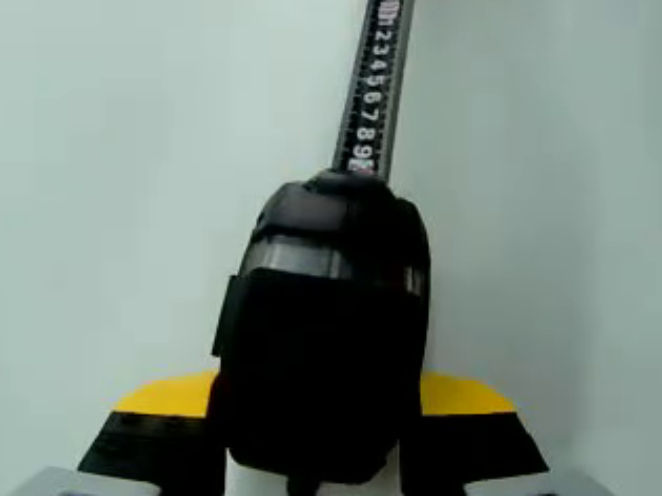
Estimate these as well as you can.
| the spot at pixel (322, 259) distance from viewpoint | 83 mm |
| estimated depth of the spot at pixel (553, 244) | 195 mm |
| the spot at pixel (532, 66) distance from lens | 225 mm |
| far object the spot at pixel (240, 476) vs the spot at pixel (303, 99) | The spot at pixel (303, 99) |
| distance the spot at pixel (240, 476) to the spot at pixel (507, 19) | 285 mm |
